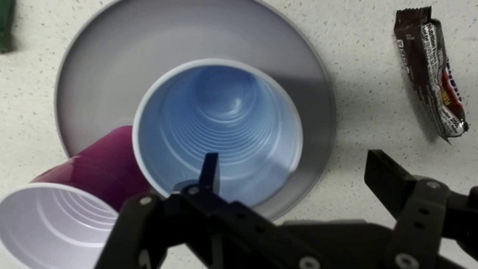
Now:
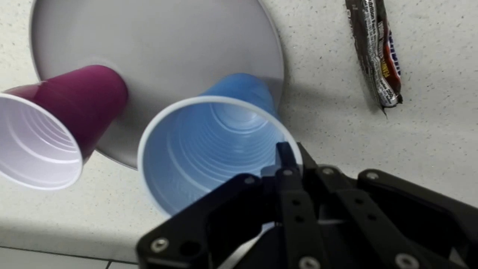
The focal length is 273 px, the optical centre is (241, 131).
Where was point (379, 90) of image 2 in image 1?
[443, 120]
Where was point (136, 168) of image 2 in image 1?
hidden
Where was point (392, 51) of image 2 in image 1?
[450, 77]
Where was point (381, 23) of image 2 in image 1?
[440, 50]
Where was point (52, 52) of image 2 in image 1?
[78, 118]
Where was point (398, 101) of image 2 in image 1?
[464, 129]
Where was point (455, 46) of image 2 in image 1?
out of view
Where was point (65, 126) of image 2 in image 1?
[116, 211]
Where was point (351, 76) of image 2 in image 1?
[404, 107]
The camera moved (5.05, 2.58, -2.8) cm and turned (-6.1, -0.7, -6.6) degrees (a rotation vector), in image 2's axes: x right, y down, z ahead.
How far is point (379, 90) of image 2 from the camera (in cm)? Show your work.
Match in image 1: (443, 120)
Lens distortion: small
Corrected for the turn = (443, 120) rotated by (6.1, 0.7, 6.6) degrees = (451, 114)
Shift in x = 451 - 379 = 72 px
Pixels from centre = 451 - 241 = 210 px
Depth = (focal length * move right - pixels from centre * move ahead) / shift = (273 * 5.05 - 210 * (-2.8)) / 72 = (1378.65 - (-588)) / 72 = 1966.65 / 72 = 27.3 cm
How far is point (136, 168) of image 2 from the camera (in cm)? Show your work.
Match in image 1: hidden, so can't triangulate
Depth by eye ~ 35.9 cm
